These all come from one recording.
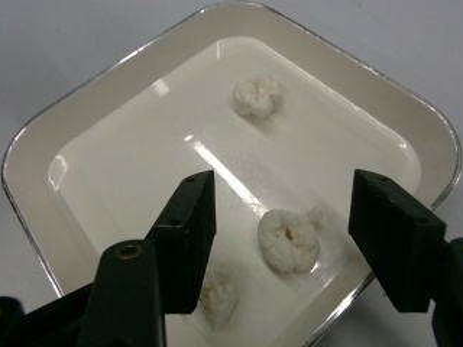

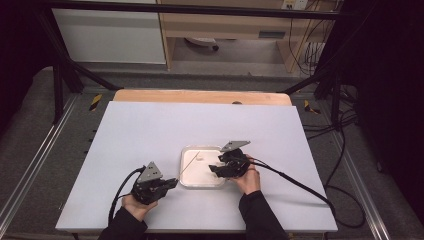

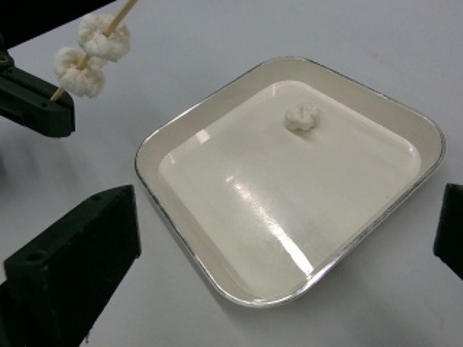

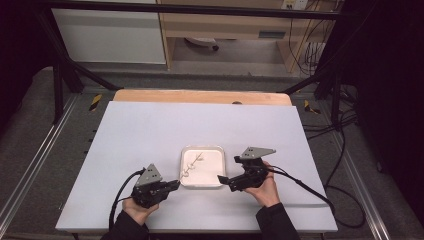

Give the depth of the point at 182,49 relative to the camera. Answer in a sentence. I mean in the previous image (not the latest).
The distance between the camera and the point at 182,49 comes out to 0.333 metres.
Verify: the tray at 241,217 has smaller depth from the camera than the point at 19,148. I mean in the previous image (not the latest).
yes
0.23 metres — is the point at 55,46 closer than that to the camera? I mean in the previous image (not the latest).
no
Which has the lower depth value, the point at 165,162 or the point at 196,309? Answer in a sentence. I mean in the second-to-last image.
Between the point at 196,309 and the point at 165,162, the nearer to the camera turns out to be the point at 196,309.
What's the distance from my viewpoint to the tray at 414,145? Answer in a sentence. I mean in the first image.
As far as I can tell, the tray at 414,145 is 0.127 metres from the camera.
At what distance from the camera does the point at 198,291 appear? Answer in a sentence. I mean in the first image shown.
Along the camera's viewing axis, the point at 198,291 is 0.077 metres out.
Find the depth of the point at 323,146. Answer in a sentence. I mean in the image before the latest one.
The distance from the camera to the point at 323,146 is 0.200 metres.
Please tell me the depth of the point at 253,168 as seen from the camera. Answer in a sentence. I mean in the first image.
Relative to the camera, the point at 253,168 sits at a depth of 0.139 metres.
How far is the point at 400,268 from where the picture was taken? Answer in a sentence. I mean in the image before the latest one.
The distance from the camera to the point at 400,268 is 0.145 metres.
